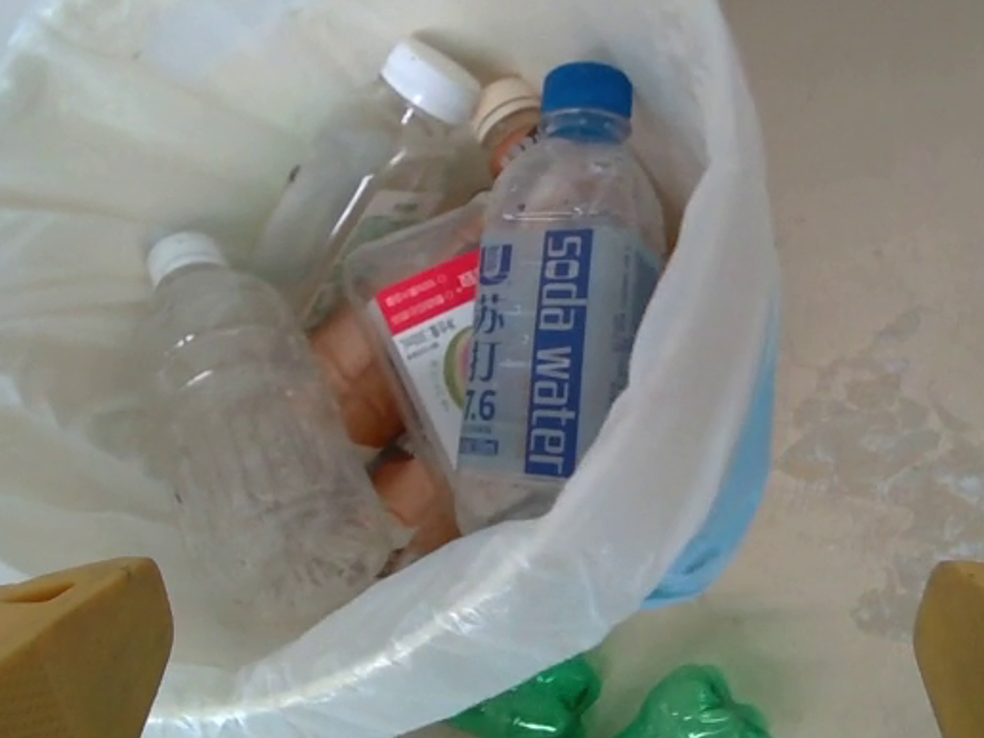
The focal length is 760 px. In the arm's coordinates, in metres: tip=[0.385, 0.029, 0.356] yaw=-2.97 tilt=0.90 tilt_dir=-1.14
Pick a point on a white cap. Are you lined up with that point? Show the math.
White cap: pixel (419, 71)
Spot straight below the gripper: (646, 611)
Error right in the picture: about -0.089 m
Error up in the picture: about 0.202 m
Picture right, in the arm's axes = (cos(yaw), sin(yaw)) = (cos(-2.97), sin(-2.97)) = (-0.985, -0.171)
Picture up, in the arm's axes = (-sin(yaw), cos(yaw)) = (0.171, -0.985)
Move = error right * picture right + error up * picture up = -0.089 * (-0.985, -0.171) + 0.202 * (0.171, -0.985) = (0.122, -0.184) m
Target = tip + move = (0.385, 0.029) + (0.122, -0.184) = (0.507, -0.155) m
Length of the move = sqrt(0.122^2 + (-0.184)^2) = 0.221 m
Lined up (within 0.02 m)? 0.221 >= 0.02, so no
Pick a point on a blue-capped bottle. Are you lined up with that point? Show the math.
Blue-capped bottle: pixel (572, 241)
Spot straight below the gripper: (646, 611)
Error right in the picture: about -0.024 m
Error up in the picture: about 0.108 m
Picture right, in the arm's axes = (cos(yaw), sin(yaw)) = (cos(-2.97), sin(-2.97)) = (-0.985, -0.171)
Picture up, in the arm's axes = (-sin(yaw), cos(yaw)) = (0.171, -0.985)
Move = error right * picture right + error up * picture up = -0.024 * (-0.985, -0.171) + 0.108 * (0.171, -0.985) = (0.042, -0.102) m
Target = tip + move = (0.385, 0.029) + (0.042, -0.102) = (0.427, -0.073) m
Length of the move = sqrt(0.042^2 + (-0.102)^2) = 0.110 m
Lined up (within 0.02 m)? 0.110 >= 0.02, so no
